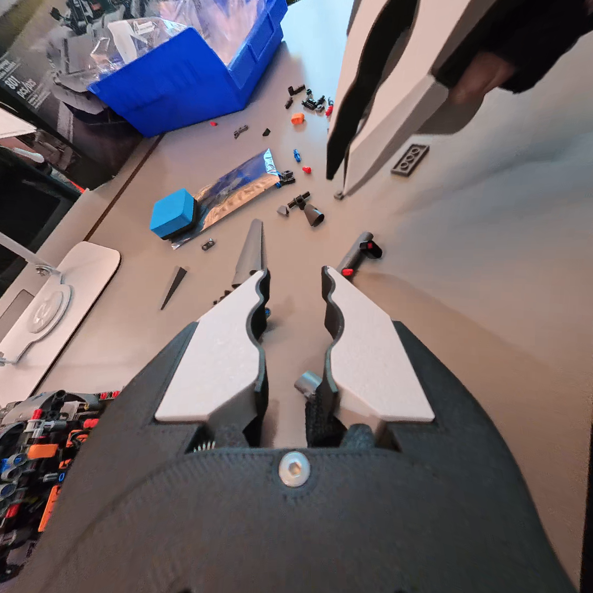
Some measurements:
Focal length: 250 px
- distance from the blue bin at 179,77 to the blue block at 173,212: 22.8 cm.
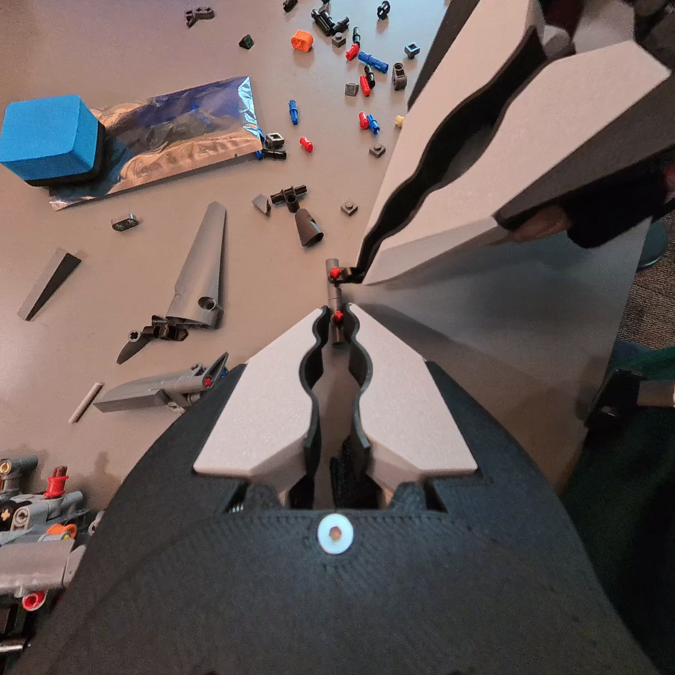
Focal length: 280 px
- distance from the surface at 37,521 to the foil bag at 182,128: 23.6 cm.
